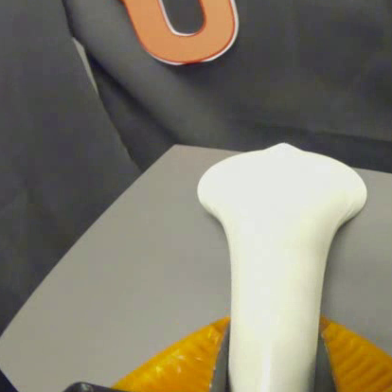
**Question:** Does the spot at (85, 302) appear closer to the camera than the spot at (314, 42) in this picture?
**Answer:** Yes

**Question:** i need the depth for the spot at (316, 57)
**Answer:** 41.8 centimetres

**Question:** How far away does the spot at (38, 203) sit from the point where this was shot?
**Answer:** 72.9 centimetres

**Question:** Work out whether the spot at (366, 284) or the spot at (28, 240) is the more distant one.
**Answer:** The spot at (28, 240)

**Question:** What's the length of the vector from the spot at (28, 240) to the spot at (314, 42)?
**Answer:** 83.1 centimetres

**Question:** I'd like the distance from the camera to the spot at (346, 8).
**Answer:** 32.5 centimetres

